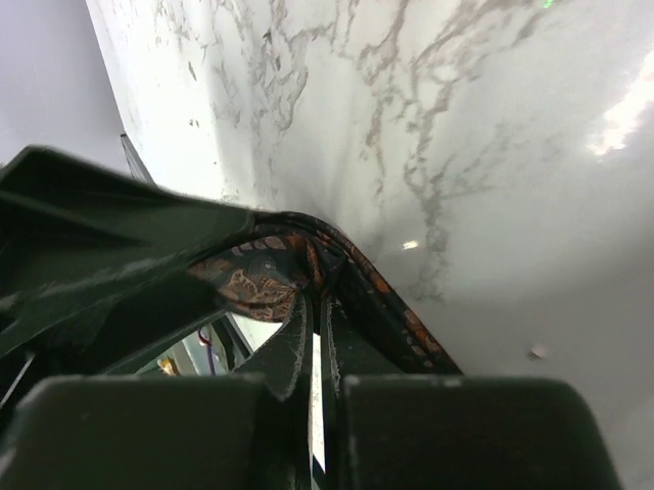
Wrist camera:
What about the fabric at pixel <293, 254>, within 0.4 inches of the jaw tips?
Nope.

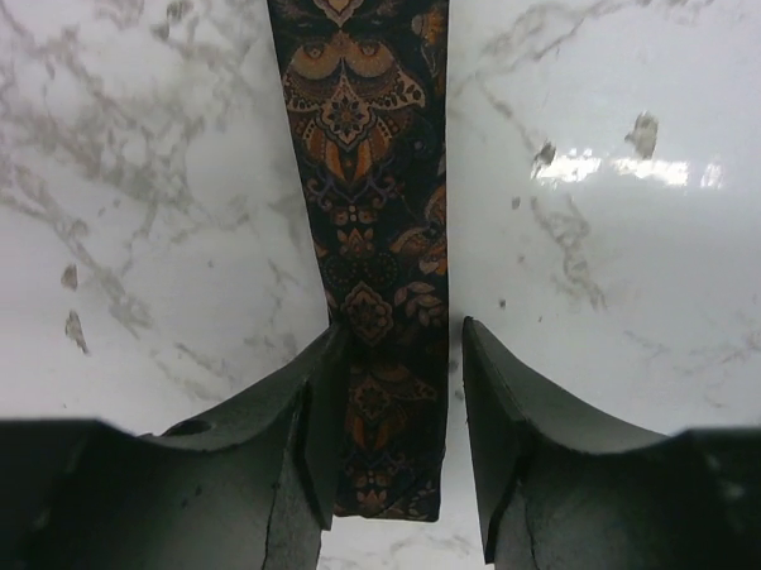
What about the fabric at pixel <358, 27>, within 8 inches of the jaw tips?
Yep.

